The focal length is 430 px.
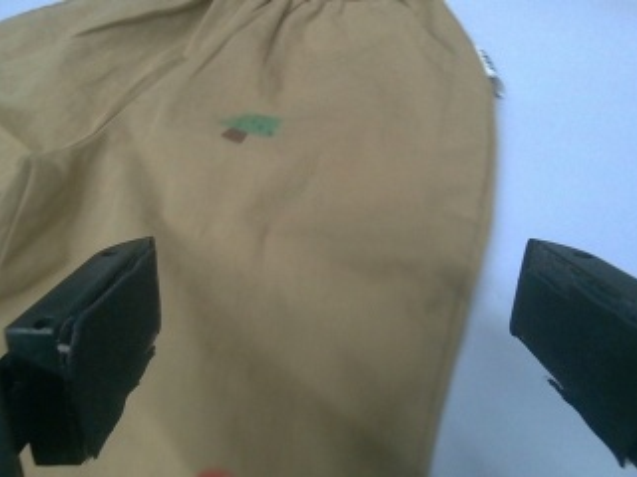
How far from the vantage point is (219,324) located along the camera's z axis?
6.36 inches

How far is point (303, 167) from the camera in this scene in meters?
0.199

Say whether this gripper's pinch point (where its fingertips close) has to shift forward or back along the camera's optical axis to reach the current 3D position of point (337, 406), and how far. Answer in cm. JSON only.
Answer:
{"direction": "forward", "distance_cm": 3.3}

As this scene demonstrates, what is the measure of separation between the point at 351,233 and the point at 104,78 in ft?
0.600

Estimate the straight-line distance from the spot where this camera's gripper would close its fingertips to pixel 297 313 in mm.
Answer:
55

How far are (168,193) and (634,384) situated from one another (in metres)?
0.175

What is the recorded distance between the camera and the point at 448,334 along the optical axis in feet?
0.517

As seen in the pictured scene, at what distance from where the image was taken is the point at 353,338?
0.158 meters

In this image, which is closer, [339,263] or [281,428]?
[281,428]

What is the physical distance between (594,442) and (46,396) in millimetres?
153

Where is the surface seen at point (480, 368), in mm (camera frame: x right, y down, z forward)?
(56, 45, 152)

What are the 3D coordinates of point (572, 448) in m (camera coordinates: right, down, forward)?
(0.078, 0.065, 0.138)

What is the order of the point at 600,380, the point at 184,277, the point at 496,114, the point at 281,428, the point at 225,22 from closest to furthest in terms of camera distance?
1. the point at 600,380
2. the point at 281,428
3. the point at 184,277
4. the point at 496,114
5. the point at 225,22

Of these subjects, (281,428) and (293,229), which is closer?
(281,428)

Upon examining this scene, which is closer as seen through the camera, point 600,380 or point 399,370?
point 600,380

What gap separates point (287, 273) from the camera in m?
0.170

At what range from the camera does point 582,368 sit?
0.079 metres

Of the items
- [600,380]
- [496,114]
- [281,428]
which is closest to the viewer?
[600,380]

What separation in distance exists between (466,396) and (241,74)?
193mm

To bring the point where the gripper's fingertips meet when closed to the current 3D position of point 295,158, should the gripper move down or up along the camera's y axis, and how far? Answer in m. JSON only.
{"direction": "up", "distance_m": 0.046}

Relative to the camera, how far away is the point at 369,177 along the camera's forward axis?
19.3 cm

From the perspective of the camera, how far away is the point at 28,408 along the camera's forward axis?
0.200 feet

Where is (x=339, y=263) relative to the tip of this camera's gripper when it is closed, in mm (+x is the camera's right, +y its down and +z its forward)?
(6, 1, 60)

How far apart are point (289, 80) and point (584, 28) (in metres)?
0.172

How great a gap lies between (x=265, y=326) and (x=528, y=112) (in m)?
0.168

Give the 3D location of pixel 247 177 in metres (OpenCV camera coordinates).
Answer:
(-0.033, -0.028, 0.196)

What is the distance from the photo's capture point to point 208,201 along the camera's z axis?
0.189 metres
